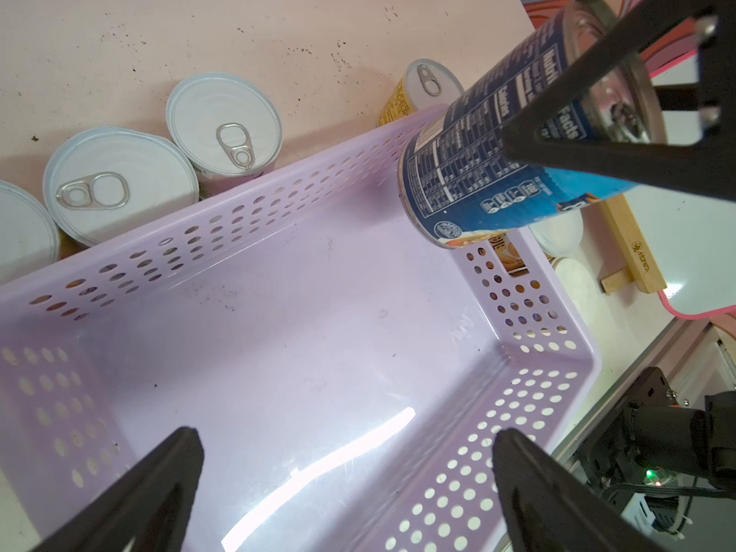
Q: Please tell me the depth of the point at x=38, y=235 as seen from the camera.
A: 147 millimetres.
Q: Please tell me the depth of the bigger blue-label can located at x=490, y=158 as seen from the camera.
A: 163 millimetres.
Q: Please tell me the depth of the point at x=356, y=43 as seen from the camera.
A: 358 millimetres.
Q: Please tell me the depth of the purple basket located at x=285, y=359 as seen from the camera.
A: 243 millimetres.
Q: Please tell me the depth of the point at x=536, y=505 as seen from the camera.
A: 83 millimetres.
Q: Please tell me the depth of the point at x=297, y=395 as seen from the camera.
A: 241 millimetres.
